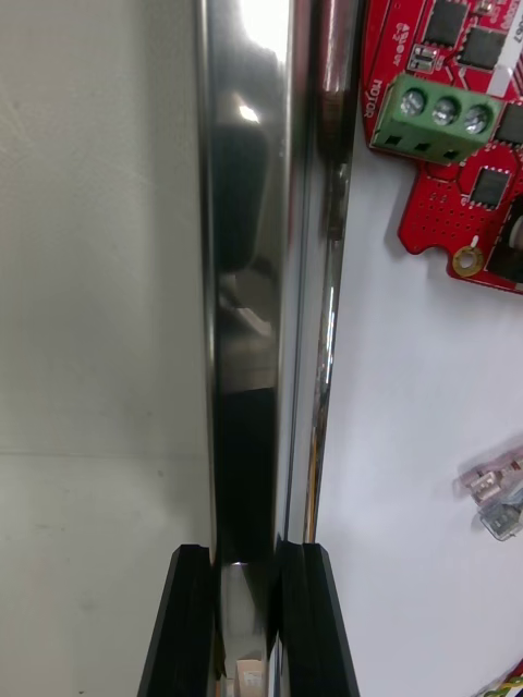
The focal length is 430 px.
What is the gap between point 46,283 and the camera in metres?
0.086

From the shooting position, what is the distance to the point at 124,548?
115mm

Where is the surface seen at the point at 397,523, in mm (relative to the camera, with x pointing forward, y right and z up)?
(117, 40, -48)

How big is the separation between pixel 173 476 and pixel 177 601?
0.102 feet

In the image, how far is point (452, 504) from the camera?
11.6 centimetres

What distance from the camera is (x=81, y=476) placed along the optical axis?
105mm

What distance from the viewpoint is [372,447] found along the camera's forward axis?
0.349 feet

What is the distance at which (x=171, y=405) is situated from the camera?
9.9cm

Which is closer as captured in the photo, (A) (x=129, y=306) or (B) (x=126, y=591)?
(A) (x=129, y=306)

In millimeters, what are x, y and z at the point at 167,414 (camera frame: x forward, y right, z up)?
(100, -20, -15)

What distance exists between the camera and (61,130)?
7.6 cm

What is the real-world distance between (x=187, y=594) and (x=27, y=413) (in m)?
0.053

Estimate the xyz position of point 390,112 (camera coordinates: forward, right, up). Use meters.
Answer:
(0.066, 0.021, 0.037)

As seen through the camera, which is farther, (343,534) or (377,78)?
(343,534)

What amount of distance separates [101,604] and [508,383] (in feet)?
0.412

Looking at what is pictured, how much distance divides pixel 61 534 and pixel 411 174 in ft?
0.390

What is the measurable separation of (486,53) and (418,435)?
7.9cm

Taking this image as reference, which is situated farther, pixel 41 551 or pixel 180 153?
pixel 41 551

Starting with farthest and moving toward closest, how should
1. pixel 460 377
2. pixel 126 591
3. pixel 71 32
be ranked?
1. pixel 126 591
2. pixel 460 377
3. pixel 71 32

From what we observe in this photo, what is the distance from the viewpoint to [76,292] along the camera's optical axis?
8.8 cm

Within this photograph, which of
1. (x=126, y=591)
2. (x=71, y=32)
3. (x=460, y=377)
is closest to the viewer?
(x=71, y=32)

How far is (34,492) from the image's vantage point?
10.6 centimetres

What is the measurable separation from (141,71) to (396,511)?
0.116m
